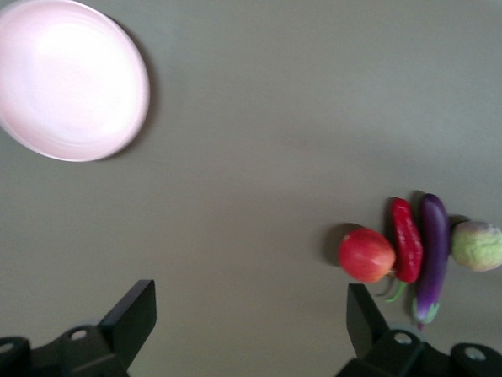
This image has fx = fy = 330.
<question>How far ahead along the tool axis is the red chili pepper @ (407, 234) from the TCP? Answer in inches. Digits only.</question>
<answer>12.3</answer>
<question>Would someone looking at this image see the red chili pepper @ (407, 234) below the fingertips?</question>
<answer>no</answer>
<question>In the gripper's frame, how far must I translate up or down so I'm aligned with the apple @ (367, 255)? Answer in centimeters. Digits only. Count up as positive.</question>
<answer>-7.0</answer>
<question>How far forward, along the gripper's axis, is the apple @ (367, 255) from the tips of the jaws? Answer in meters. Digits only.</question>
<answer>0.286</answer>
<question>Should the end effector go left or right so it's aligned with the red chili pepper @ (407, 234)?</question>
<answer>right</answer>
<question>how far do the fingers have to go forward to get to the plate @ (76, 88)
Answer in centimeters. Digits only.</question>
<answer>27.3</answer>
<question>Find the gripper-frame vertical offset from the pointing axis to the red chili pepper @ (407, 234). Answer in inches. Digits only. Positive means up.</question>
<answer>-1.9</answer>
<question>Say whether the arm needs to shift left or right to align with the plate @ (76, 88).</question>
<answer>left</answer>
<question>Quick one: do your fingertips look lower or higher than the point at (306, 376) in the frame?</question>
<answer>higher</answer>
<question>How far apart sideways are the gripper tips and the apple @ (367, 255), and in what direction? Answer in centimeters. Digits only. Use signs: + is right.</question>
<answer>+14.3</answer>
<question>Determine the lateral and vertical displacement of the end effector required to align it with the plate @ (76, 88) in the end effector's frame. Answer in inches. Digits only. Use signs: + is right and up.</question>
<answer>[-9.7, +6.2]</answer>
